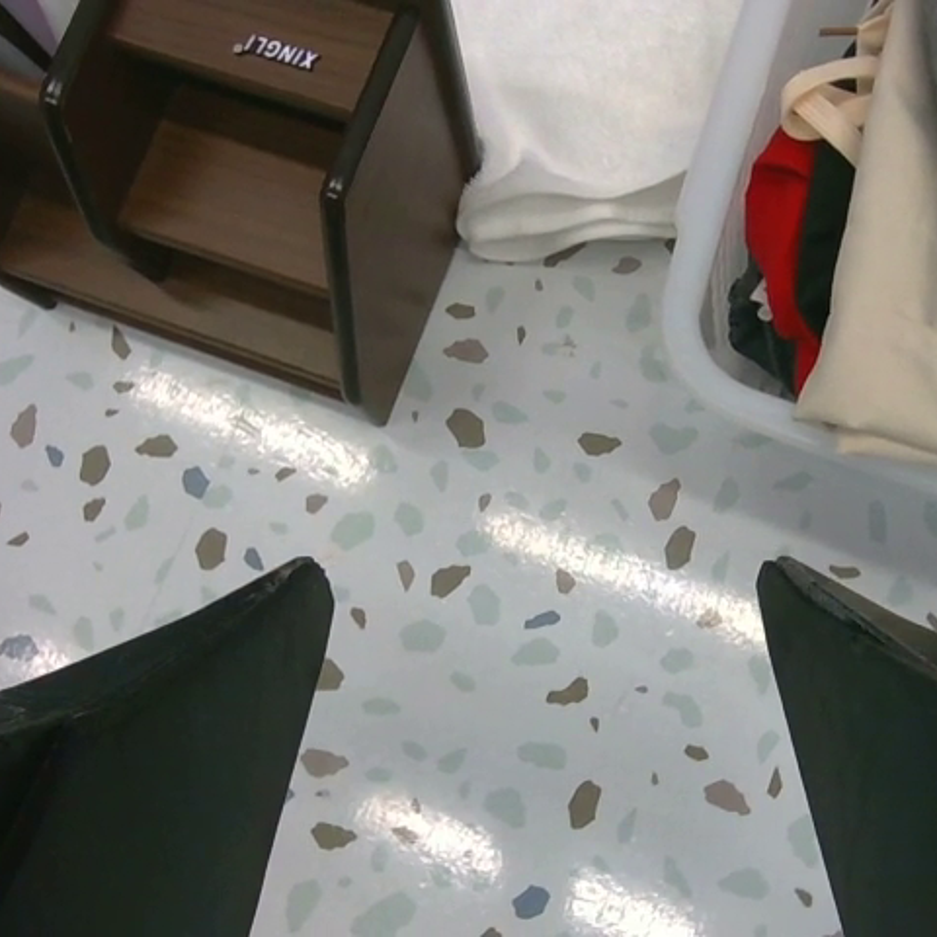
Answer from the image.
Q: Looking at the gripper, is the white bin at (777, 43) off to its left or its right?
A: Easy: right.
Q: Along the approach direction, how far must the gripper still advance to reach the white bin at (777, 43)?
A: 22.1 cm forward.
